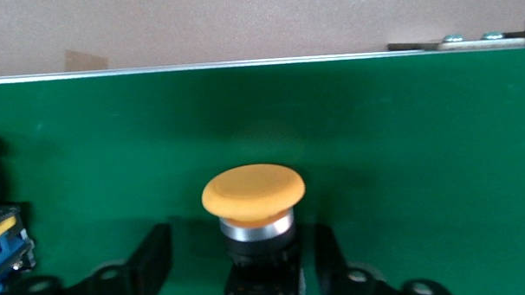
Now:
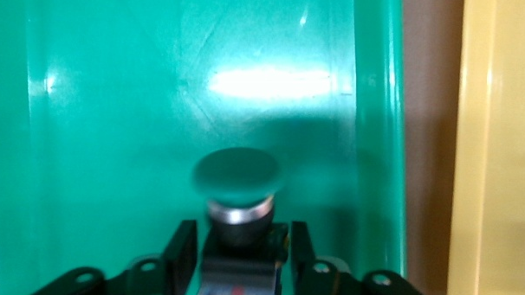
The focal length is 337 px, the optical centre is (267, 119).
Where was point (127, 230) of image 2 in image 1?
out of view
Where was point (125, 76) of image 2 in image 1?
out of view
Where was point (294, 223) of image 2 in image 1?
on the gripper
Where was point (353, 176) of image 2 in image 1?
out of view
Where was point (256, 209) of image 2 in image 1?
moved
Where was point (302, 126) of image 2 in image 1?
out of view
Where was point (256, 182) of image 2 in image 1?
moved
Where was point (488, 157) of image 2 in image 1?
out of view
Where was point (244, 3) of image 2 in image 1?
out of view
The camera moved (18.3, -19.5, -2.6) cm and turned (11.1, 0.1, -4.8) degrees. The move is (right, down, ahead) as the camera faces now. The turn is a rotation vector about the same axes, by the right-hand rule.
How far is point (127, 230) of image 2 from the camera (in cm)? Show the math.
In image 1: out of view, so can't triangulate
Estimated depth ≈ 21.6 cm
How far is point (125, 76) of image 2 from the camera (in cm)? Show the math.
In image 1: out of view, so can't triangulate
Estimated depth ≈ 21.2 cm
